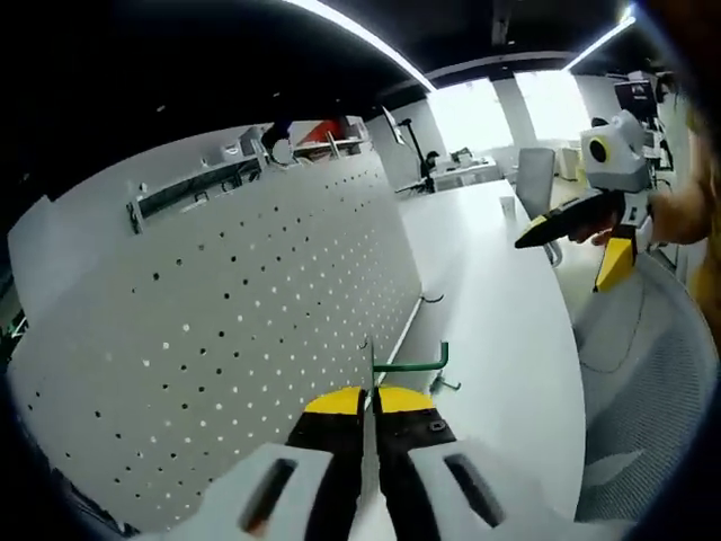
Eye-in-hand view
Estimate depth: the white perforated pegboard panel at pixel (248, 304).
21.8 centimetres.
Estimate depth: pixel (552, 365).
27.1 centimetres.
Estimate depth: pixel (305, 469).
4.6 centimetres.
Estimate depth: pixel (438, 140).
461.3 centimetres.
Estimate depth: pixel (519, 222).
77.9 centimetres.
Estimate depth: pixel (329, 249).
32.6 centimetres.
